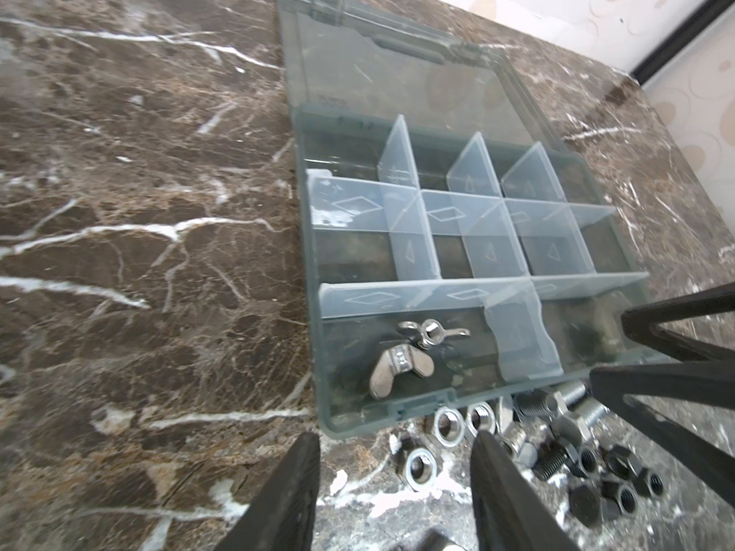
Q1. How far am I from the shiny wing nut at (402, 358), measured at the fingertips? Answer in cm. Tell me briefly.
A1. Estimated at 10.9cm.

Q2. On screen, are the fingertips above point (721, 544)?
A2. Yes.

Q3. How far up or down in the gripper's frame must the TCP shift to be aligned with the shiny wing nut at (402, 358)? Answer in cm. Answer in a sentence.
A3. Go 4.9cm down.

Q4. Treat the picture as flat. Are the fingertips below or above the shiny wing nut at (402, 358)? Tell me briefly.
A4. In the picture, the fingertips are below the shiny wing nut at (402, 358).

